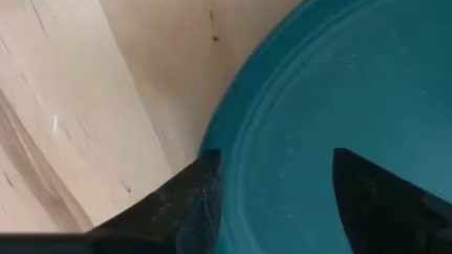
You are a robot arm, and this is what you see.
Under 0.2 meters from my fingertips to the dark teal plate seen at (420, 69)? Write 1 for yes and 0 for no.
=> 1
